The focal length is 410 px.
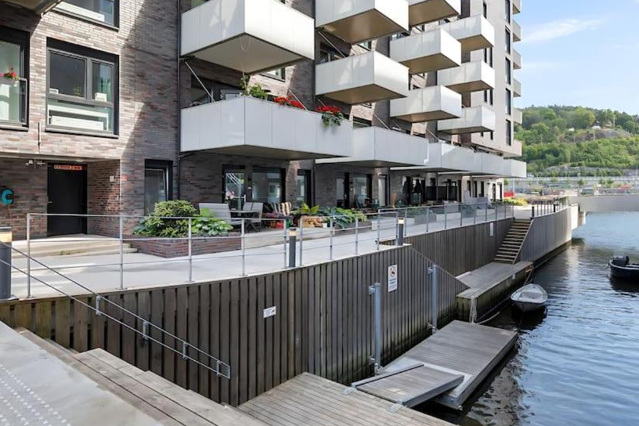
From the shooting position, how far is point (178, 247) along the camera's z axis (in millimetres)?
10436

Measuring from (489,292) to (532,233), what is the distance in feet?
36.8

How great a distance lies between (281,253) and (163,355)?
3.64 metres

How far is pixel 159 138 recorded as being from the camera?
1265 centimetres

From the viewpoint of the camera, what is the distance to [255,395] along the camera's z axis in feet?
25.5

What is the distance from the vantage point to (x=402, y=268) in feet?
40.6

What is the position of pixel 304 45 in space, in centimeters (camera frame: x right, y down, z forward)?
(-48, -554, 1344)

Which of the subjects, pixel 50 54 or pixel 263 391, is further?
pixel 50 54

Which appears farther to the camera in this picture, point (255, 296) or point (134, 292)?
point (255, 296)

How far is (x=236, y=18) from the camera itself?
38.2 ft

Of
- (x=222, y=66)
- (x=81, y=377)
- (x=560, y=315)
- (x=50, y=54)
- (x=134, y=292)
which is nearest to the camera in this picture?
(x=81, y=377)

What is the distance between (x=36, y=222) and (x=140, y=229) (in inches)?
101

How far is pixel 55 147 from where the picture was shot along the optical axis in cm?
1047

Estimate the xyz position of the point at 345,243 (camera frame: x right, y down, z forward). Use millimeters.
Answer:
(745, 816, 11257)

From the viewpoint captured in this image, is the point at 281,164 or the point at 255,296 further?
the point at 281,164

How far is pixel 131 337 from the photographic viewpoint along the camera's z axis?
20.1 feet

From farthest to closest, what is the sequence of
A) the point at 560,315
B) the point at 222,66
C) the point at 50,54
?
the point at 560,315, the point at 222,66, the point at 50,54

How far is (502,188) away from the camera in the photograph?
145 feet

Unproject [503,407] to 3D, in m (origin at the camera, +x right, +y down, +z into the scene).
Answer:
(4.46, 4.70, 9.82)

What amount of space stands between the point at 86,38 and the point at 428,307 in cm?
1276

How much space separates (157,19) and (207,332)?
10073mm

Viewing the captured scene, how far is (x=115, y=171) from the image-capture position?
1186 cm

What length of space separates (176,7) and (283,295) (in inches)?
398
